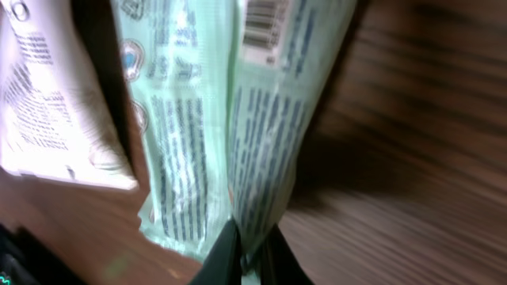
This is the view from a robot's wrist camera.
**How far in front of the tool tip does the printed barcode at (261, 23) sit along the gripper's pointing direction, ignoring sideways offset in inches?**
0.5 inches

**In the gripper's frame, what is the left/right and up/down move toward the printed barcode at (261, 23) in inches?**
right 0.1 inches; up 2.8 inches

